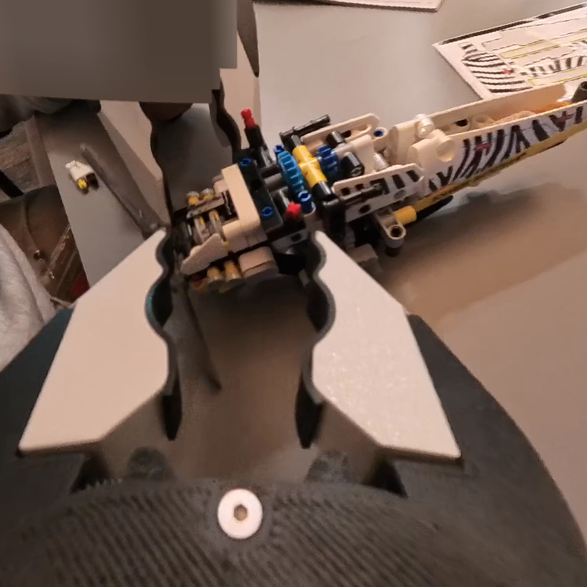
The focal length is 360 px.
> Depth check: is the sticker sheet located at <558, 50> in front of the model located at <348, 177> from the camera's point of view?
nope
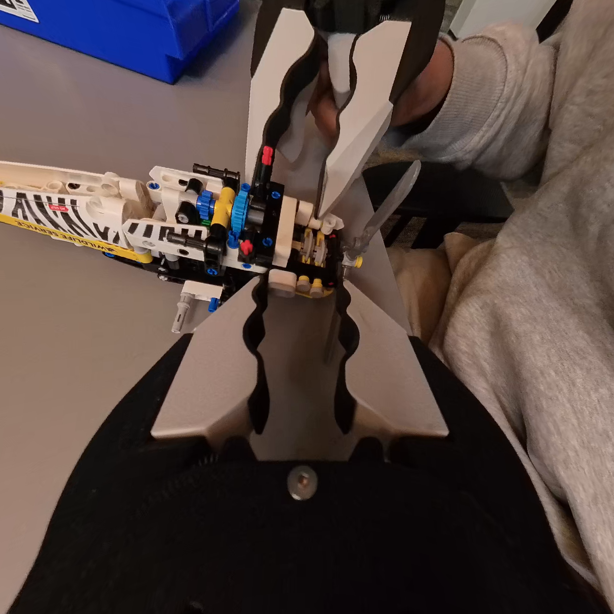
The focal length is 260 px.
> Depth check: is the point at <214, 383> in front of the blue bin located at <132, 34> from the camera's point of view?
yep
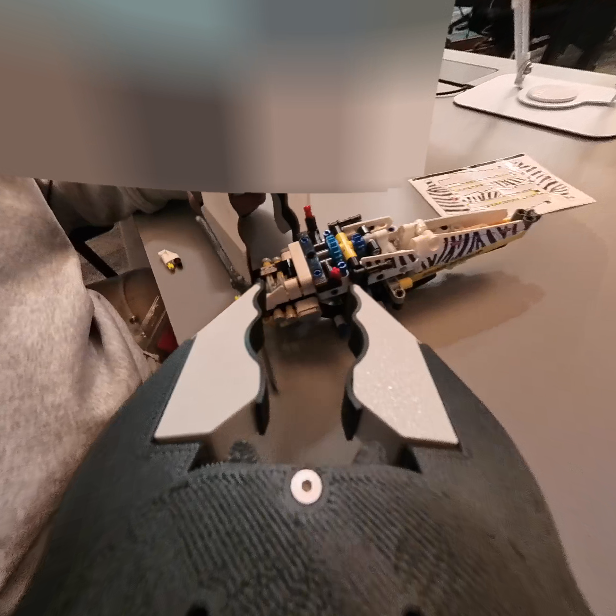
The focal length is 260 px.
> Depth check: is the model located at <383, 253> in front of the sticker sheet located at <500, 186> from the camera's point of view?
yep
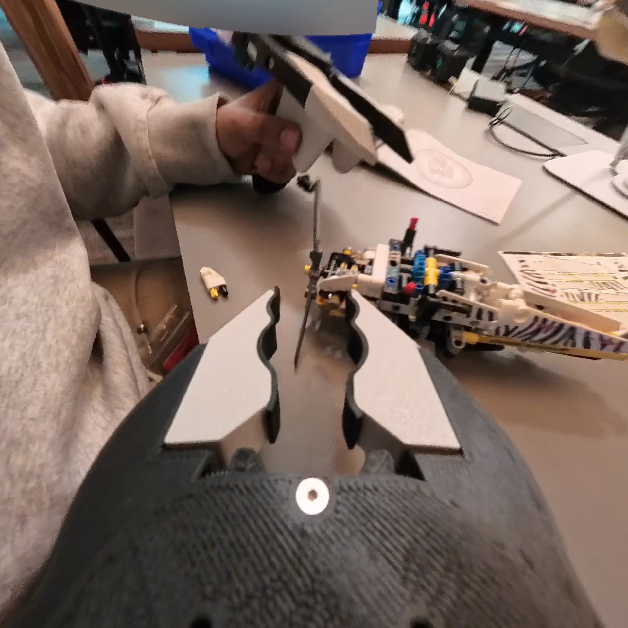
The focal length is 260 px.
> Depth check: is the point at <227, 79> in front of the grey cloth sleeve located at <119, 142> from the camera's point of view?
nope
